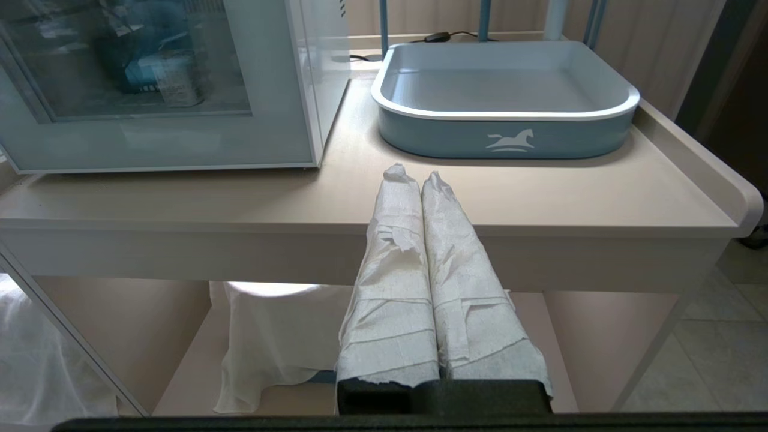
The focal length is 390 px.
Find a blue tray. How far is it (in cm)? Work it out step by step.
Pixel: (504, 128)
Endpoints: (374, 99), (639, 99)
Size in pixels = 639 − 374 = 265 px
Actual size ≈ 33.1 cm
Distance from the camera = focal length × actual size ÷ size in pixels = 390 × 33.1 ÷ 265 = 48.7 cm
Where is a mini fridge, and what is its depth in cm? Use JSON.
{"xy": [312, 66], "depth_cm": 44.2}
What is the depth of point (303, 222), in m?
0.41
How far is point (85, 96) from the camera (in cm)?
43.0
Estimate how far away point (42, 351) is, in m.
0.77
